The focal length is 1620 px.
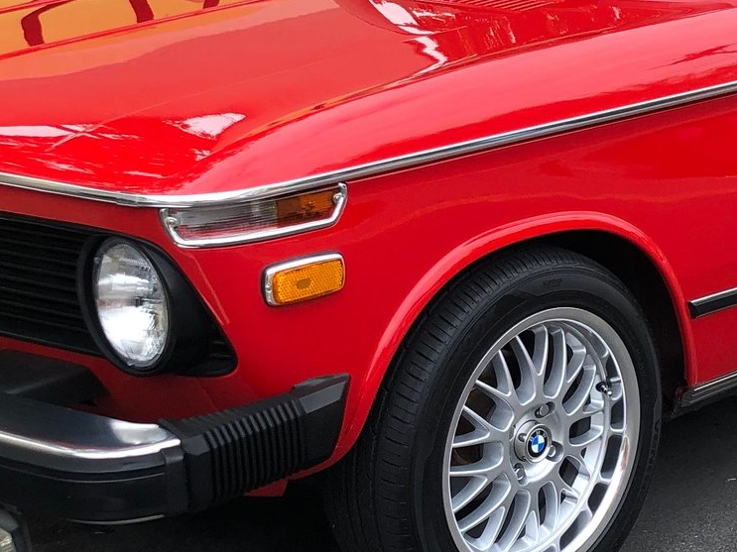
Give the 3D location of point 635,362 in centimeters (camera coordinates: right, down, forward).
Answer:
(55, 18, 334)

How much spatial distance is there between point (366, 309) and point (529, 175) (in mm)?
438

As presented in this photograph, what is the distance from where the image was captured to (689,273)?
3.36 m

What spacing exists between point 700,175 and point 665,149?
12 cm

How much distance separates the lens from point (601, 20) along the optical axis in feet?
10.8

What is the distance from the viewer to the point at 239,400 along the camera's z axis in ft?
9.37

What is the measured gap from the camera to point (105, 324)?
111 inches

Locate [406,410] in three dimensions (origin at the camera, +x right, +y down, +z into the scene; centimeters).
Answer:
(7, 24, 295)

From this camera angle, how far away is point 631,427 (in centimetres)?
338

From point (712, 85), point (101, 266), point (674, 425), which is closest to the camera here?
point (101, 266)

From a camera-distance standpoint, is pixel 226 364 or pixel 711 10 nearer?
pixel 226 364

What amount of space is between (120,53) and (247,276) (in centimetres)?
74

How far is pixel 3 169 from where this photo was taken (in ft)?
9.22

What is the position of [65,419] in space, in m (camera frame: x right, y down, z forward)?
(-0.49, 0.23, 2.74)

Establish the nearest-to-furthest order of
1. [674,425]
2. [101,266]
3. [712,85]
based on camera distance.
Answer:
1. [101,266]
2. [712,85]
3. [674,425]

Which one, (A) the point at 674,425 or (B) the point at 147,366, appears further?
(A) the point at 674,425

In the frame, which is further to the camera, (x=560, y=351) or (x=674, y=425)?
(x=674, y=425)

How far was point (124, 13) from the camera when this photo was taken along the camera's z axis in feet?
11.8

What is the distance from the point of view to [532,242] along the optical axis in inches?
124

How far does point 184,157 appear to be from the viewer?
269 centimetres

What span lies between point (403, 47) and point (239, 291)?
69cm

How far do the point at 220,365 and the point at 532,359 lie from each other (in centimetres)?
70

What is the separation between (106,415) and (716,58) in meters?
1.42
